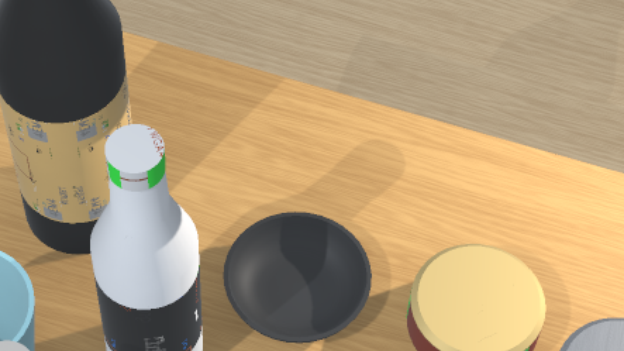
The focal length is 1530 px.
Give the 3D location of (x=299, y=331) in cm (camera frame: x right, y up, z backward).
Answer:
(-0.8, -9.9, -97.0)

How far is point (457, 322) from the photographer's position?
0.946 m

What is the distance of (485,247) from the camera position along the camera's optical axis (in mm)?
976

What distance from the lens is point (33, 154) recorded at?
91.0 centimetres

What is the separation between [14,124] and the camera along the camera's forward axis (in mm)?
895

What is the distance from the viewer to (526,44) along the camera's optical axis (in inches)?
84.61

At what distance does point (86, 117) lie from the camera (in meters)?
0.879

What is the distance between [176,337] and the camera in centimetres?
89.2

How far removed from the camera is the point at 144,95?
1073 millimetres

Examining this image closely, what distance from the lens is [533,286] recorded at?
96.2 cm
